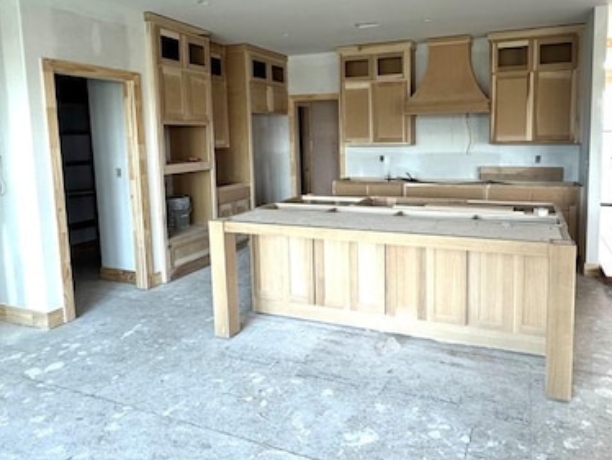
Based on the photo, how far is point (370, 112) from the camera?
5.55 m

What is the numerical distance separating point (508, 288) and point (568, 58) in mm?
3329

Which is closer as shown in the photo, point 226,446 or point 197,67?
point 226,446

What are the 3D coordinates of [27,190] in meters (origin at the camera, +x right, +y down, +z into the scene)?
(-2.07, -0.34, 3.65)

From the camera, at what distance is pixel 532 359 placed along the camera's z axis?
8.69ft

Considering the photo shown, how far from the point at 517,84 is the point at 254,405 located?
434cm

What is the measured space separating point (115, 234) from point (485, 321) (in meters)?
3.68

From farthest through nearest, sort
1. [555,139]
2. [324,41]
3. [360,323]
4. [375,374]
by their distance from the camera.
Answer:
1. [324,41]
2. [555,139]
3. [360,323]
4. [375,374]

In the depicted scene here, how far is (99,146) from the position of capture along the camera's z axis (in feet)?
15.1

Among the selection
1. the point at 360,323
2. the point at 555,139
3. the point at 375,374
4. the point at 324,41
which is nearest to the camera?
the point at 375,374

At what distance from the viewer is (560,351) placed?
2.19m

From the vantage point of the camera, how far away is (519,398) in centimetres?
228

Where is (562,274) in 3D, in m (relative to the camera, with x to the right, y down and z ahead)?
(1.35, 0.23, 2.09)

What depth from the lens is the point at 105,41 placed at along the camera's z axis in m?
3.91

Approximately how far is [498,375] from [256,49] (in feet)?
16.0

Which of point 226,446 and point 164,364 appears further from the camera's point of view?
point 164,364

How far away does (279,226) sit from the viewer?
298 centimetres

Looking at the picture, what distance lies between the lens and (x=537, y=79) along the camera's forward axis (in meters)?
4.45

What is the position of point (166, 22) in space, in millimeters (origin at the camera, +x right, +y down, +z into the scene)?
(-1363, -2107, 4357)

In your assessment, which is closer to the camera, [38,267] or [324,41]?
[38,267]

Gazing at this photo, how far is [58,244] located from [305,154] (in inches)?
155

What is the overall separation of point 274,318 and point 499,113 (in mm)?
3480

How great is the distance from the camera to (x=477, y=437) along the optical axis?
80.5 inches
